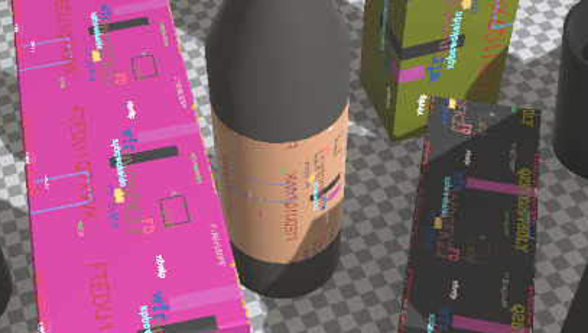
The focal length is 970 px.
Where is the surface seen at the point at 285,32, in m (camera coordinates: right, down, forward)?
(-0.004, -0.064, 0.462)

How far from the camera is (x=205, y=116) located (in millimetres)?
719

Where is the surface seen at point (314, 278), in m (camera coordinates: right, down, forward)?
(0.012, 0.070, 0.612)

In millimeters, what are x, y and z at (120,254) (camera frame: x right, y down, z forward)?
(-49, 25, 269)

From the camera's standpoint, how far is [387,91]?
68.1cm

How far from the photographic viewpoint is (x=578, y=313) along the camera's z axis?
0.48 metres

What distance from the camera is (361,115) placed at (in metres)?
0.72

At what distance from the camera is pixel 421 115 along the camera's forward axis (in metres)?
0.69

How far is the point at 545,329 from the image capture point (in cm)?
60.7

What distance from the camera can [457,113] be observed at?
1.965 ft

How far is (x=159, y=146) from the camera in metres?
0.29

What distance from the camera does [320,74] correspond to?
47.8 cm
